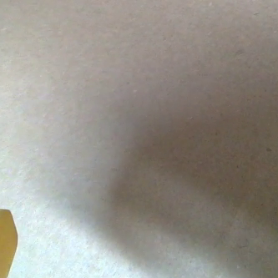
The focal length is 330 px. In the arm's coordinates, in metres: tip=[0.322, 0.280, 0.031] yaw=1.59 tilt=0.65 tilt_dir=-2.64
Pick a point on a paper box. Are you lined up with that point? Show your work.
Paper box: pixel (160, 25)
Where the gripper would land if lowered straight down: (185, 211)
Gap right in the image ~ -0.007 m
Gap up in the image ~ 0.064 m
Image right, in the arm's axes = (cos(yaw), sin(yaw)) = (cos(1.59), sin(1.59)) = (-0.019, 1.000)
Image up, in the arm's axes = (-sin(yaw), cos(yaw)) = (-1.000, -0.019)
Move = gap right * image right + gap up * image up = -0.007 * (-0.019, 1.000) + 0.064 * (-1.000, -0.019) = (-0.064, -0.008) m
New position = tip + move = (0.322, 0.280) + (-0.064, -0.008) = (0.258, 0.272) m
Distance to move = sqrt((-0.064)**2 + (-0.008)**2) = 0.064 m
Lined up (within 0.02 m)? 0.064 >= 0.02, so no
